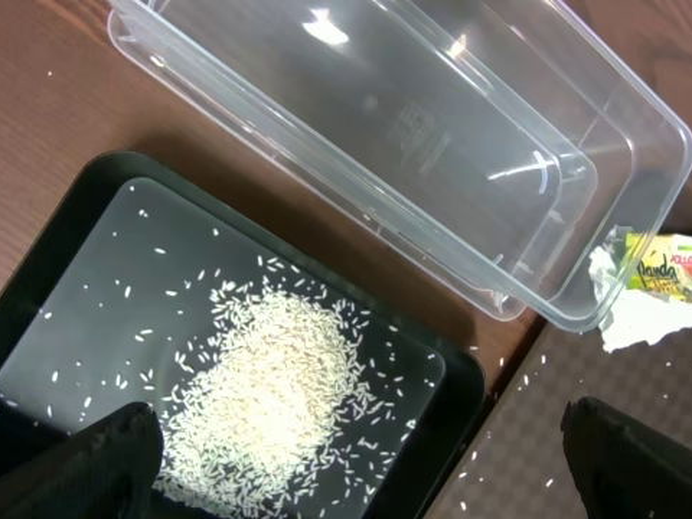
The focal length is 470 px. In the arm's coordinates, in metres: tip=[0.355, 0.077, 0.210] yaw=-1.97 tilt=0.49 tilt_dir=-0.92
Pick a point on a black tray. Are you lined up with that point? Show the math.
Black tray: pixel (134, 209)
Spot straight below the gripper: (269, 300)
Gap right in the picture ≈ -0.080 m
Gap up in the picture ≈ 0.056 m
Picture right, in the arm's axes = (cos(yaw), sin(yaw)) = (cos(-1.97), sin(-1.97)) = (-0.389, -0.921)
Picture up, in the arm's axes = (-sin(yaw), cos(yaw)) = (0.921, -0.389)
Move = gap right × picture right + gap up × picture up = -0.080 × (-0.389, -0.921) + 0.056 × (0.921, -0.389) = (0.083, 0.052) m
New position = tip + move = (0.355, 0.077) + (0.083, 0.052) = (0.438, 0.129) m
Distance to move = √(0.083² + 0.052²) = 0.098 m
Lined up (within 0.02 m)? 0.098 ≥ 0.02, so no
